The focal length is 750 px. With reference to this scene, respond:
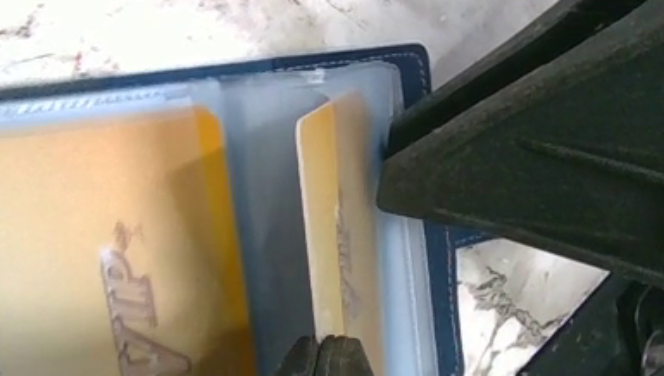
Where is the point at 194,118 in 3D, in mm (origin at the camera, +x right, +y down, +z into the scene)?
(-29, -14, 160)

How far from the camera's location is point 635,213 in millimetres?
168

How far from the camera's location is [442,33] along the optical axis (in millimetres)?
227

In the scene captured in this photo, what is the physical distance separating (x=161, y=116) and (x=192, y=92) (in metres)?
0.010

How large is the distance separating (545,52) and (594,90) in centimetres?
3.1

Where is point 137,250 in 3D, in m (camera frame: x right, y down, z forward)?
(-0.039, 0.013, 0.150)

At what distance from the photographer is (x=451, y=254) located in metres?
0.226

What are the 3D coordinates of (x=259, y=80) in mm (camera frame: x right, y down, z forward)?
(-16, -24, 175)

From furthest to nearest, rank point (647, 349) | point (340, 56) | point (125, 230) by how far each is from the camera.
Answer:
point (647, 349) > point (340, 56) > point (125, 230)

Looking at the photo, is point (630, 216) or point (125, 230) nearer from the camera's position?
point (125, 230)

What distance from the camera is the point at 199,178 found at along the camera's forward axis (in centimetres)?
16.0

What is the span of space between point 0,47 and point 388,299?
0.115 m

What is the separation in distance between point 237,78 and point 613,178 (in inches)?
3.43

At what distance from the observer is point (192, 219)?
15.9 centimetres

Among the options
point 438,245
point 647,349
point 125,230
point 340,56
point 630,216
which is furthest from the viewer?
point 647,349

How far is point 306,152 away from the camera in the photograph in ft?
0.537

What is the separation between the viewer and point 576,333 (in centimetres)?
29.0

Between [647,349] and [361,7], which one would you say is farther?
[647,349]

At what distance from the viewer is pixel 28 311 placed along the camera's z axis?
5.30 inches

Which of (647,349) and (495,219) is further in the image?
(647,349)

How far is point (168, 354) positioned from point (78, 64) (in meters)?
0.060

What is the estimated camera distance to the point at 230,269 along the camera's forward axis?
166mm
